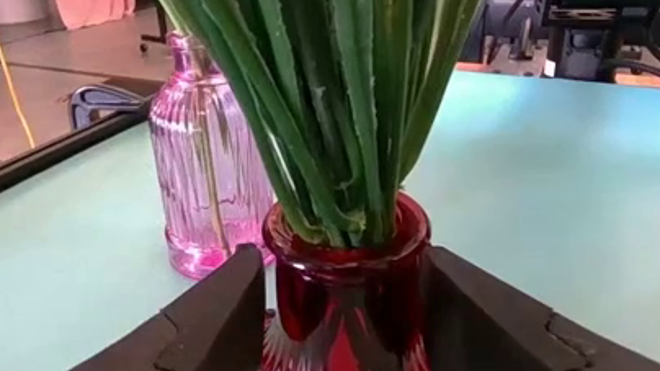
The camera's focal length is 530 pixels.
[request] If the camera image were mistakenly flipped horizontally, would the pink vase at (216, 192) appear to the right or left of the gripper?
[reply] right
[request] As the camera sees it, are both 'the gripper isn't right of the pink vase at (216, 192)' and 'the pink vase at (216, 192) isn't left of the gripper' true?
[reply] no
